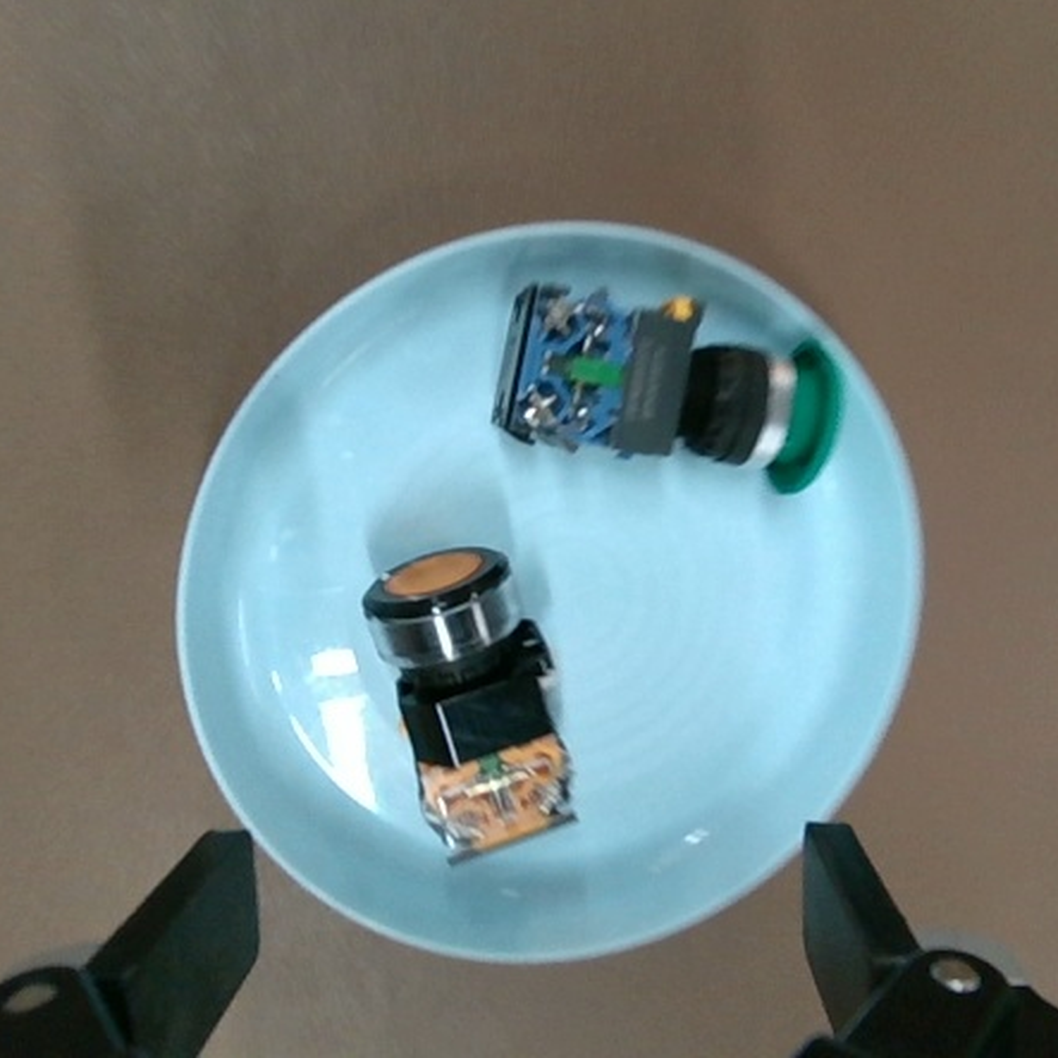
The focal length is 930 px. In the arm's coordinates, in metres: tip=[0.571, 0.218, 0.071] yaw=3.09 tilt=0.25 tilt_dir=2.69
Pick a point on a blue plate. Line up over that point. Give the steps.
Blue plate: at (724, 622)
Spot straight below the gripper: (493, 720)
Gap right in the picture ≈ 0.068 m
Gap up in the picture ≈ 0.009 m
Picture right, in the arm's axes = (cos(yaw), sin(yaw)) = (cos(3.09), sin(3.09)) = (-0.999, 0.052)
Picture up, in the arm's axes = (-sin(yaw), cos(yaw)) = (-0.052, -0.999)
Move = gap right × picture right + gap up × picture up = 0.068 × (-0.999, 0.052) + 0.009 × (-0.052, -0.999) = (-0.068, -0.005) m
Target = tip + move = (0.571, 0.218) + (-0.068, -0.005) = (0.503, 0.213) m
Length of the move = √((-0.068)² + (-0.005)²) = 0.068 m
Lined up before the move (within 0.02 m)? 0.068 ≥ 0.02, so no
